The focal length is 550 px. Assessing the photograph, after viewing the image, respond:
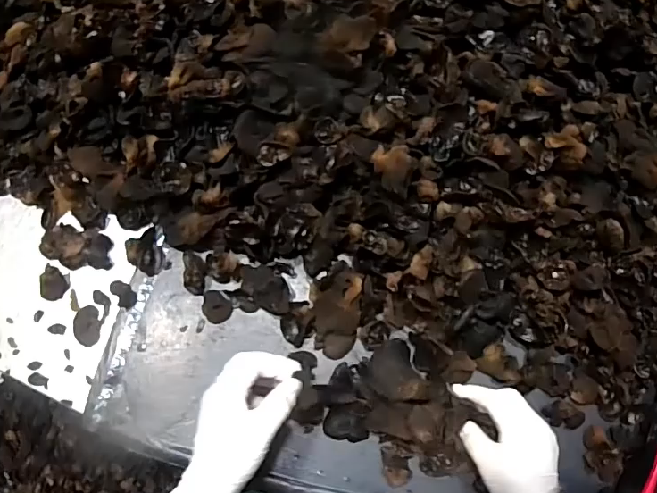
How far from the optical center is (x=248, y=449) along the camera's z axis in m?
0.387

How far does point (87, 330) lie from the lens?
51.0cm

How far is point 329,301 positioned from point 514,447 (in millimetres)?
211

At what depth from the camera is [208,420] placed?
1.346 feet

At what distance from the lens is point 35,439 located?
0.889m

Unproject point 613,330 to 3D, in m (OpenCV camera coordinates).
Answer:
(0.275, 0.075, 0.478)

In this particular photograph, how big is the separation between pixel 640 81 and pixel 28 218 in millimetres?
666

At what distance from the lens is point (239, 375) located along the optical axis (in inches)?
16.66

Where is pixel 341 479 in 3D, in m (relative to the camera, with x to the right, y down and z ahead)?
(0.008, 0.215, 0.479)

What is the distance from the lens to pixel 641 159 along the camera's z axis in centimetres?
49.5

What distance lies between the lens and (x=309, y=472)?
1.576 feet

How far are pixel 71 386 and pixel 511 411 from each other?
42.2 centimetres

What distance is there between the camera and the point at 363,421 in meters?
0.484

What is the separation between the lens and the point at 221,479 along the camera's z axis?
37.6cm

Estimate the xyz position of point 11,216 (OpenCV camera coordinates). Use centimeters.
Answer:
(-35.6, -5.1, 54.5)
